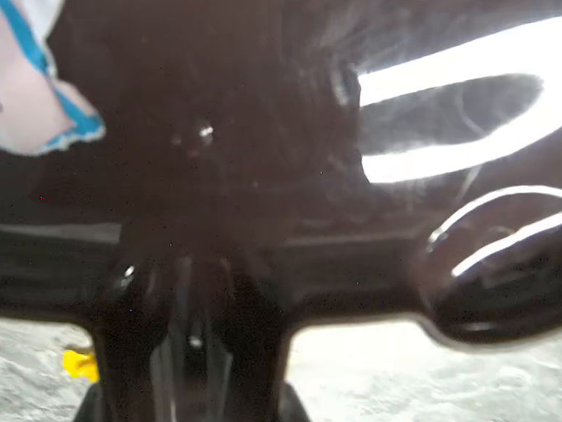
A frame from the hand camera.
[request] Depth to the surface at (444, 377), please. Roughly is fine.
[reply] roughly 42 centimetres
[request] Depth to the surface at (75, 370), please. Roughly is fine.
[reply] roughly 42 centimetres
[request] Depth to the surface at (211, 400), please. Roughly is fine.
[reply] roughly 8 centimetres
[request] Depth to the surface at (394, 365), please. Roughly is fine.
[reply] roughly 41 centimetres
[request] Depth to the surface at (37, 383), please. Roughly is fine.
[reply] roughly 42 centimetres
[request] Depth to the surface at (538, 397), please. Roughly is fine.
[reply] roughly 42 centimetres
